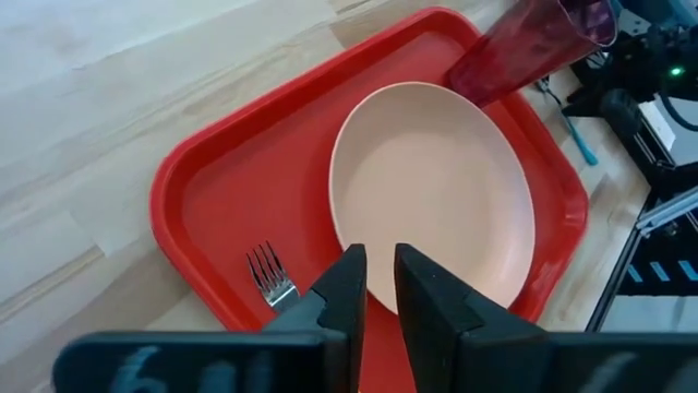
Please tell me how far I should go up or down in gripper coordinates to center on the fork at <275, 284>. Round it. 11 cm down
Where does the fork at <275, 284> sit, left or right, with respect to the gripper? left
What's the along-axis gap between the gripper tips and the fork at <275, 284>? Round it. 16 cm
